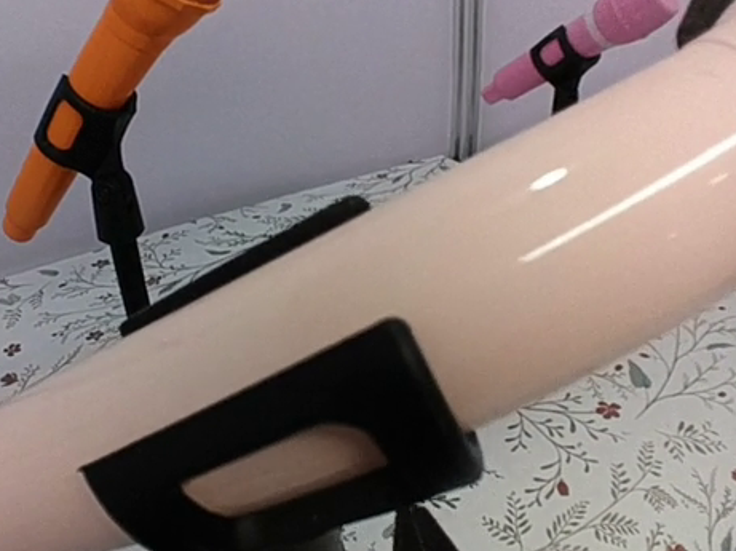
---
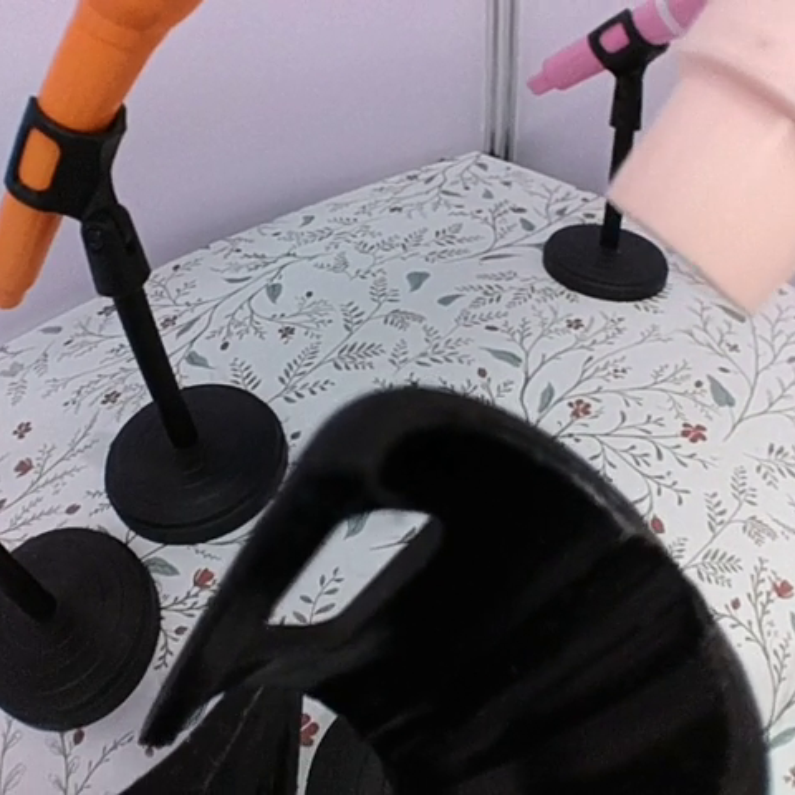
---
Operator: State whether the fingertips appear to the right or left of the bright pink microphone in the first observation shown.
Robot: Left
